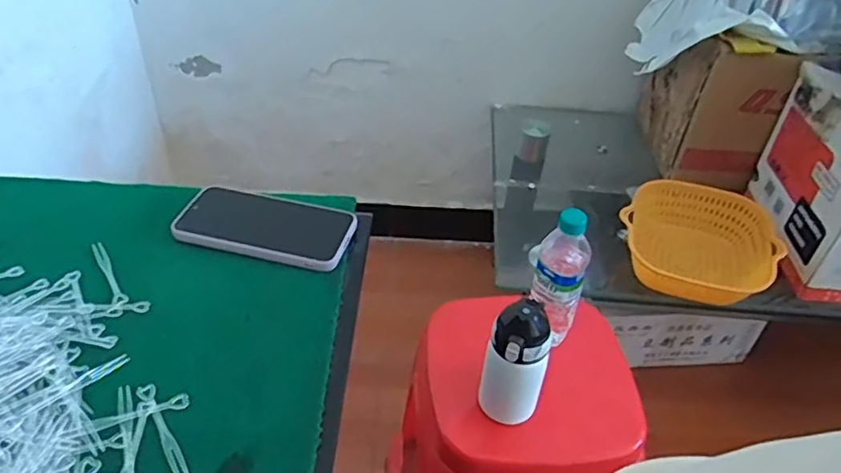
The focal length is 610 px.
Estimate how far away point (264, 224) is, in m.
0.560
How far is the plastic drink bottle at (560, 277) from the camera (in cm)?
82.7
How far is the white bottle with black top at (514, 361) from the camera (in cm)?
74.3
